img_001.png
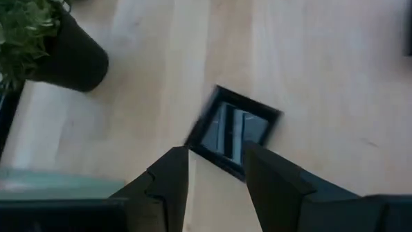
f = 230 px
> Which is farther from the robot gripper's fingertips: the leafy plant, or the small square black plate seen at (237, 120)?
leafy plant
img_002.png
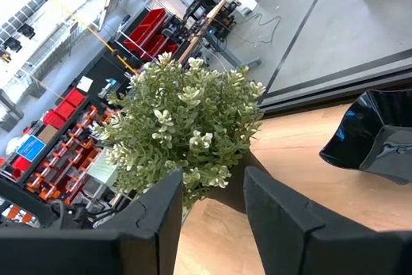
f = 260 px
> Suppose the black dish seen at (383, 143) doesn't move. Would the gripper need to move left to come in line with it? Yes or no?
No.
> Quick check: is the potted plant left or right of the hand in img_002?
left
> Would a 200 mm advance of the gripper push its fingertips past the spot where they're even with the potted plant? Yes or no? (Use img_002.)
Yes.
